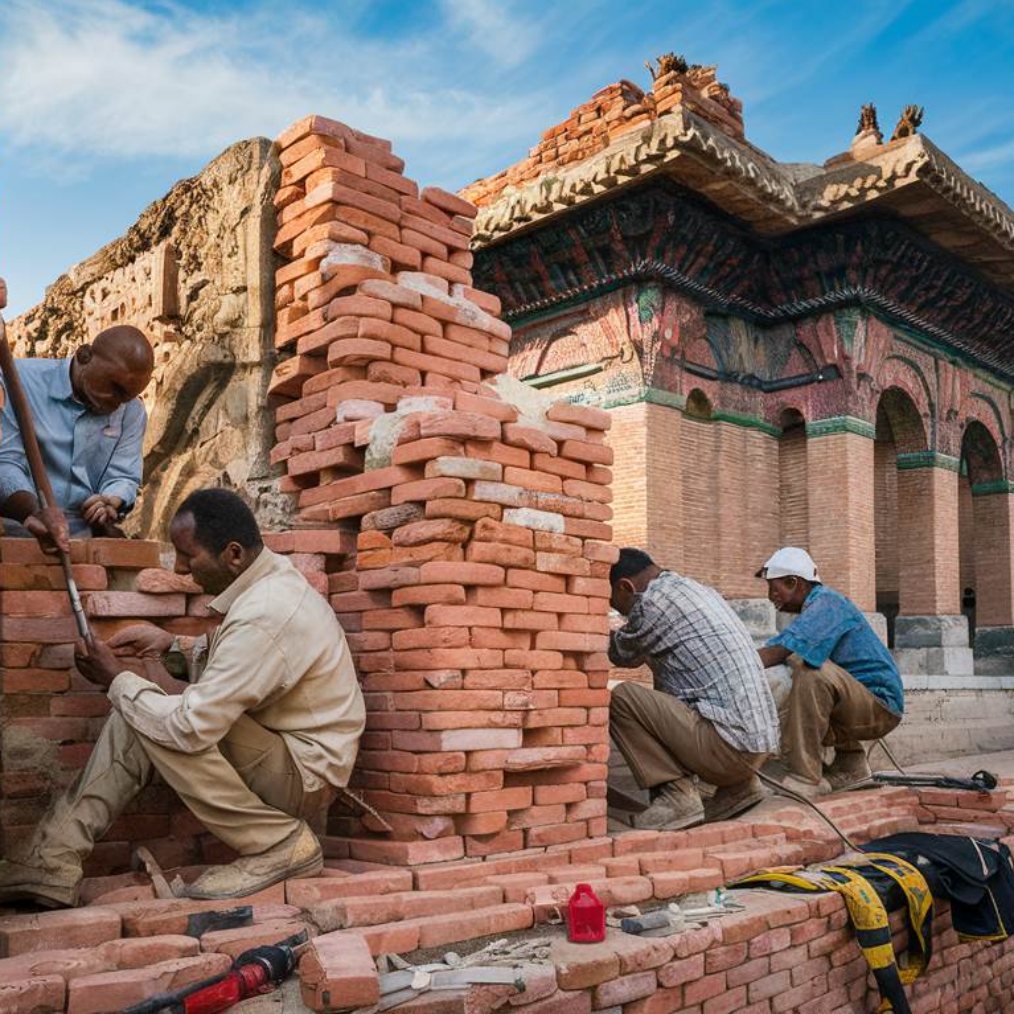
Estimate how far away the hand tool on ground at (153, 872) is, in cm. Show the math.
Endpoints: (140, 845), (172, 898)
Real size ≈ 17.3 cm
Apparent size = √((172 − 140)² + (898 − 845)²) = 62 px
Focal length ≈ 1120 px
Distance from the camera = focal length × real size / apparent size = 1120 × 17.3 / 62 = 312.5 cm
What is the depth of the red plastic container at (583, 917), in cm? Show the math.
Endpoints: (584, 882), (587, 944)
Real size ≈ 17.8 cm
Apparent size = √((587 − 584)² + (944 − 882)²) = 62 px
Distance from the camera = focal length × real size / apparent size = 1120 × 17.8 / 62 = 321.5 cm
